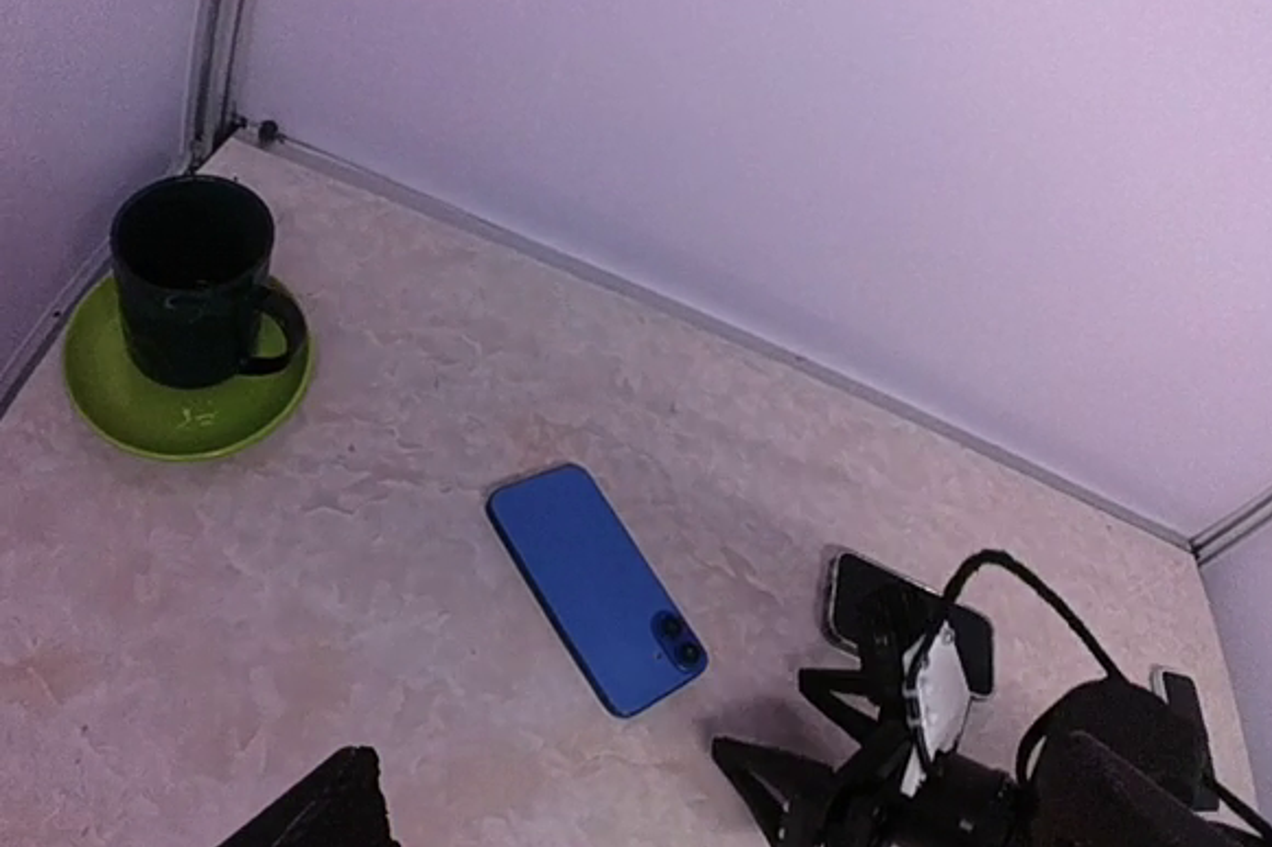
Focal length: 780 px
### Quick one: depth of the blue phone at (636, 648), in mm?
408 millimeters

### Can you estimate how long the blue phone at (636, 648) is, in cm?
14.5 centimeters

